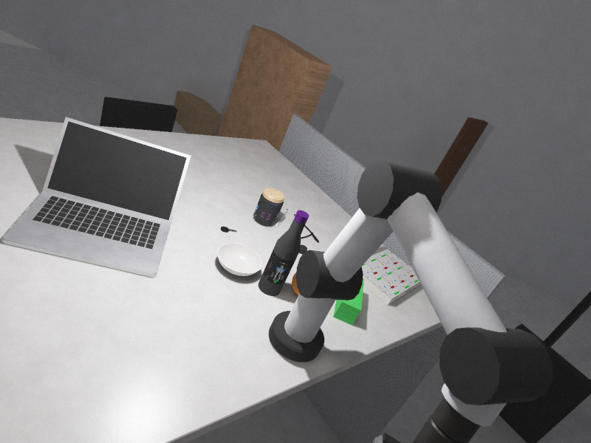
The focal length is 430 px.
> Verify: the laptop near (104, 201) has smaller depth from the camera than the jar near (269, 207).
Yes.
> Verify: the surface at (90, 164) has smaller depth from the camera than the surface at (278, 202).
Yes.
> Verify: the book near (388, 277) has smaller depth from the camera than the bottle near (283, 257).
No.
